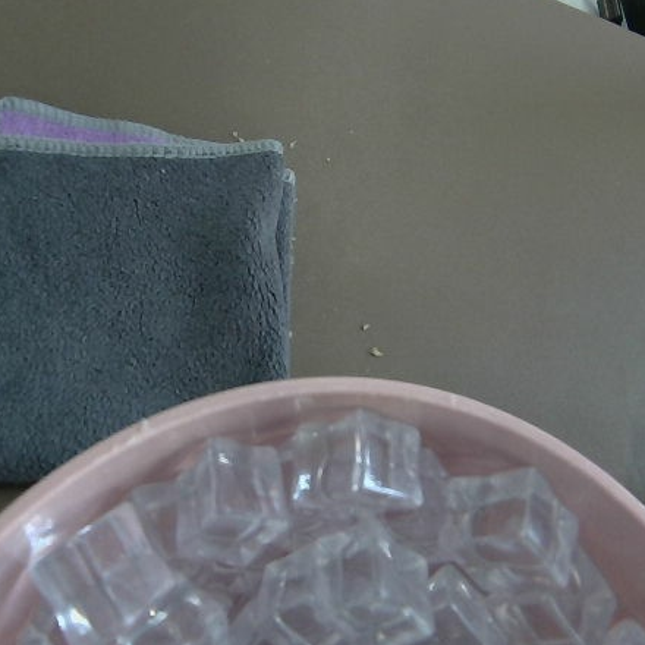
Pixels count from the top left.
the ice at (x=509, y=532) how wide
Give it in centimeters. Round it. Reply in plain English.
The physical width of the ice at (x=509, y=532) comes out to 3 centimeters.

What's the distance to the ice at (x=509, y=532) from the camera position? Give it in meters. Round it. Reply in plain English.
The ice at (x=509, y=532) sits 0.17 meters from the camera.

